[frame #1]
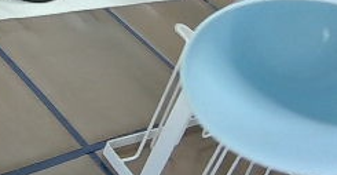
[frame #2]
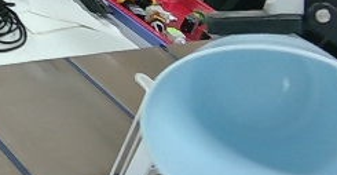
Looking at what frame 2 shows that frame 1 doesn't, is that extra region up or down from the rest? up
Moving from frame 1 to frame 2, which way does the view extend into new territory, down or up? up
